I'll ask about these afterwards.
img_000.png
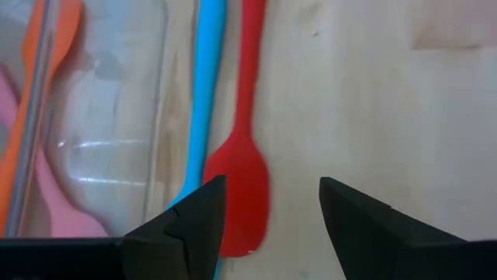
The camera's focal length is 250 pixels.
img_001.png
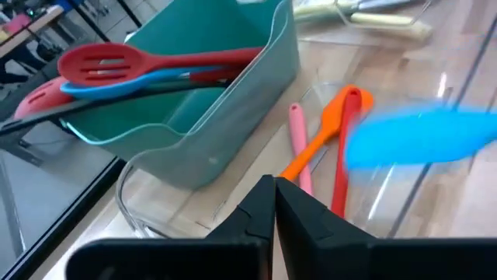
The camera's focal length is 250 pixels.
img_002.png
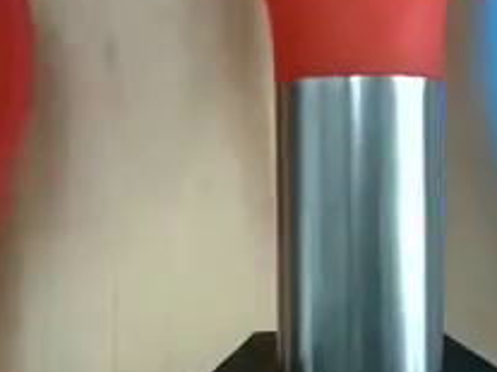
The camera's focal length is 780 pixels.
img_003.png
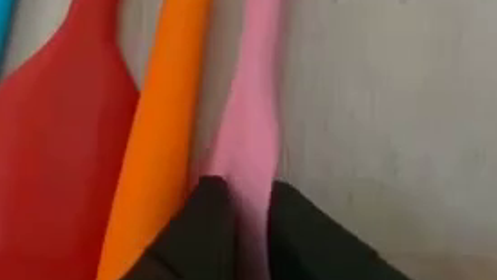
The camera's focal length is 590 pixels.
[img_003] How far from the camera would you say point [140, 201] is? 4.0 in
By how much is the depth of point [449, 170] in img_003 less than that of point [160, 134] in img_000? 2.2 in
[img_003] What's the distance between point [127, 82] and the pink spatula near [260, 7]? 1.2 in
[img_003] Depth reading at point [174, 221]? 3.4 in
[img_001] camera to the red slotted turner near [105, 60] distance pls 10.9 in
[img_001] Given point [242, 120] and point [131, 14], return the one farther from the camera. point [131, 14]
